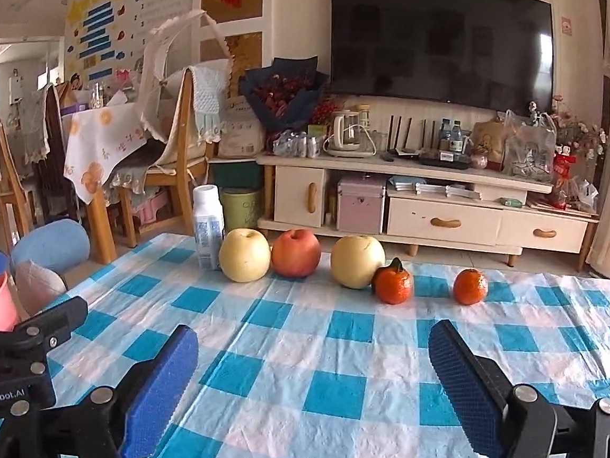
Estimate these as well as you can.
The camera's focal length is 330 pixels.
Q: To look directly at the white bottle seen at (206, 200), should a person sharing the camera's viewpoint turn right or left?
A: Left
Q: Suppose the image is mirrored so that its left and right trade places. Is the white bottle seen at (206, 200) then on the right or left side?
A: Right
